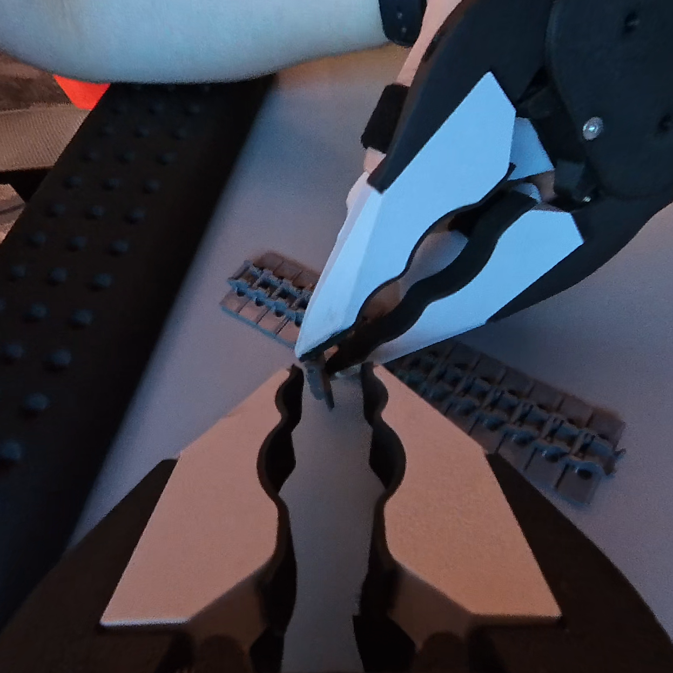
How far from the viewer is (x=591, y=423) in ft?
0.550

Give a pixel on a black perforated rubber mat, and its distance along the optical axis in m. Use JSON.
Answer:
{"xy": [5, 338], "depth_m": 0.196}

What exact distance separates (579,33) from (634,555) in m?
0.158

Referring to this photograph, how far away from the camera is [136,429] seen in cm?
18.8

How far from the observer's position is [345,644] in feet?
0.434

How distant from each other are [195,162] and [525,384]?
204mm

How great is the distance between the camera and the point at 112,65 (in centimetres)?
28.2

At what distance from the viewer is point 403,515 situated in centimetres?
7.5

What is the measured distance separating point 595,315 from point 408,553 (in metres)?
0.171

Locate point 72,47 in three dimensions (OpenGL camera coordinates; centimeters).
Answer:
(-15.0, 15.7, -28.1)

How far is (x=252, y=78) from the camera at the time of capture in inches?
11.02

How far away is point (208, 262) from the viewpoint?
0.790 ft

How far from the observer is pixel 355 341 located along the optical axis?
16.7 cm

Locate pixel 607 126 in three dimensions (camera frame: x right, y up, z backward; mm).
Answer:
(78, 57, -136)
